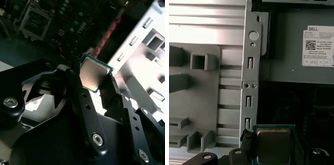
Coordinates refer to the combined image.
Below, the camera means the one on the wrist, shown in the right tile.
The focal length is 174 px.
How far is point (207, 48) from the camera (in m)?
0.342
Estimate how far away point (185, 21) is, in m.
0.348
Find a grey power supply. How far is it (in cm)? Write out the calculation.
Location: (329, 47)
Edges: (325, 84), (329, 9)
Size in the image = √((329 - 325)² + (84 - 9)²) = 75 px
True size ≈ 7.8 cm
Depth = focal length · true size / size in the image = 174 · 7.8 / 75 = 18.1 cm
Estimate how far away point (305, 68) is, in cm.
18.3
